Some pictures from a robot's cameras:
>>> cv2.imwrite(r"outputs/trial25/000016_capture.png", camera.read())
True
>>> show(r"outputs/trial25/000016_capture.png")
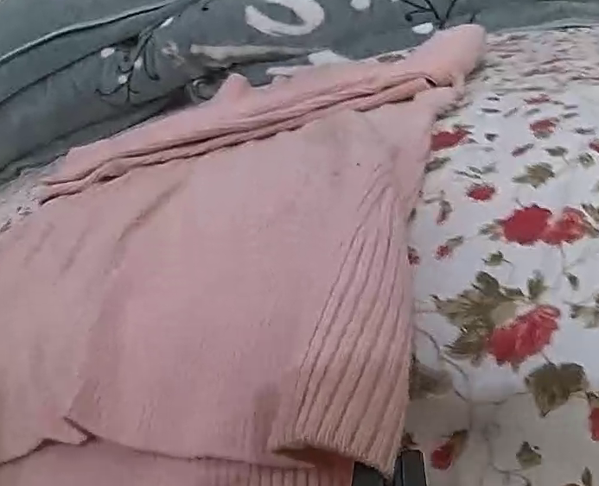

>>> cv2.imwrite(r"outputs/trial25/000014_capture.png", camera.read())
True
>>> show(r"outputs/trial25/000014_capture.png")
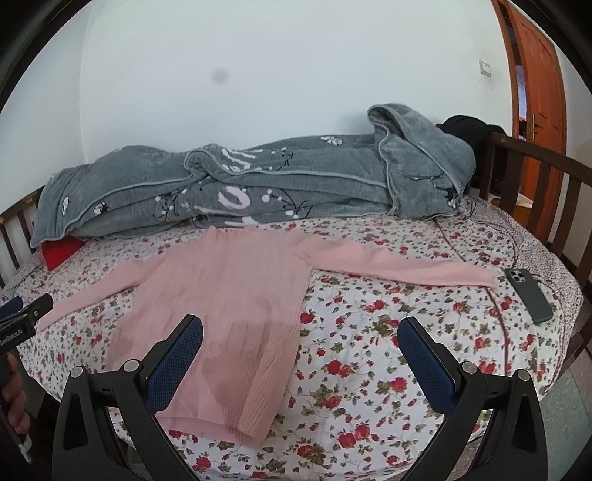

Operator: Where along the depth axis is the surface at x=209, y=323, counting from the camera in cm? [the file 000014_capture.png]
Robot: The surface at x=209, y=323 sits 31.1 centimetres from the camera.
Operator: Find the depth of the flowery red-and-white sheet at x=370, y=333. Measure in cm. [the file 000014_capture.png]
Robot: The flowery red-and-white sheet at x=370, y=333 sits 27.7 centimetres from the camera.
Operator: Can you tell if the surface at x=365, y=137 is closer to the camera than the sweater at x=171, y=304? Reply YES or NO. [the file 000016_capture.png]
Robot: NO
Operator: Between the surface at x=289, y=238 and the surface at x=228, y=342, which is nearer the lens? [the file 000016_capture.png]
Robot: The nearer to the camera, of the surface at x=228, y=342 and the surface at x=289, y=238, is the surface at x=228, y=342.
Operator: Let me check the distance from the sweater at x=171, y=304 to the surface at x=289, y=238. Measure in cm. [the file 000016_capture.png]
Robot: The distance from the sweater at x=171, y=304 to the surface at x=289, y=238 is 5.1 centimetres.
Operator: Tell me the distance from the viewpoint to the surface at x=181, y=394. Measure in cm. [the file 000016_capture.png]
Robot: The depth of the surface at x=181, y=394 is 16.5 centimetres.
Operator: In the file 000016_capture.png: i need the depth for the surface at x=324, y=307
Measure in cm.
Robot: The surface at x=324, y=307 is at a depth of 15.5 centimetres.
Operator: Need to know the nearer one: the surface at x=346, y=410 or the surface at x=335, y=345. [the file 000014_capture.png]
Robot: Comparing the surface at x=346, y=410 and the surface at x=335, y=345, the smaller distance from the camera belongs to the surface at x=346, y=410.
